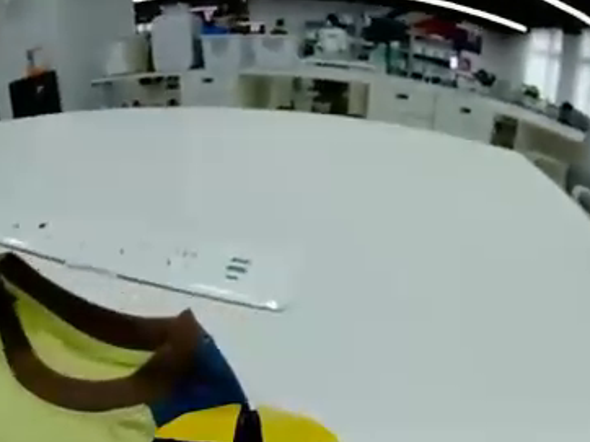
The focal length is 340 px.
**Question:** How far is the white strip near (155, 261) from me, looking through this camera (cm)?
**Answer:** 23.3

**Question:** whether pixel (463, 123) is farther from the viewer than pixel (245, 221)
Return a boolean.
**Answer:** true

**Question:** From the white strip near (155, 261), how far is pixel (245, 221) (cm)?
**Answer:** 8.9

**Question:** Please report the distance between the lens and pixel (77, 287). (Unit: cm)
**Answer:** 19.7

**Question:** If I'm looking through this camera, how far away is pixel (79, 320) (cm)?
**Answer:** 15.3

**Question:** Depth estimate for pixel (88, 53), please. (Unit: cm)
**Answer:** 216.6

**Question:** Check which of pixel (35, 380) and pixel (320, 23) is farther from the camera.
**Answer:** pixel (320, 23)

